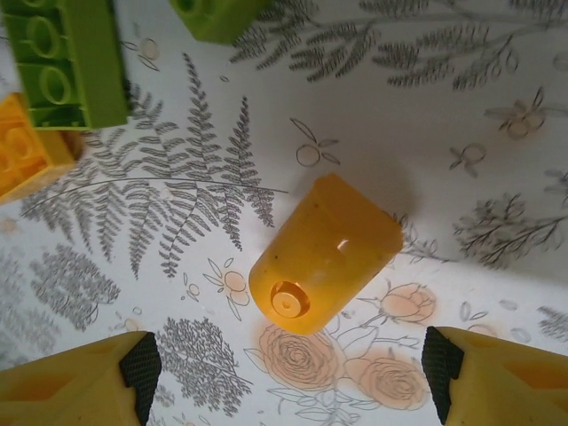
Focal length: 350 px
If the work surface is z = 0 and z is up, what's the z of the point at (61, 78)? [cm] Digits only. 2.1
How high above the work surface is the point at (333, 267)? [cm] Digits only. 3.0
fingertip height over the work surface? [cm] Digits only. 4.6
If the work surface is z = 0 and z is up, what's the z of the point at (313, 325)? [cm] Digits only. 2.5
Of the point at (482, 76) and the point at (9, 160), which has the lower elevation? point at (482, 76)
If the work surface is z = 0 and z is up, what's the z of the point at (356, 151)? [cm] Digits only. 0.0
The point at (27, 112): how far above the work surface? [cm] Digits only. 2.1
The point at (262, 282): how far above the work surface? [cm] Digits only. 2.7
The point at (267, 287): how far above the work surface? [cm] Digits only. 2.8
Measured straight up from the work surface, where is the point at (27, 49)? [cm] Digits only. 2.0
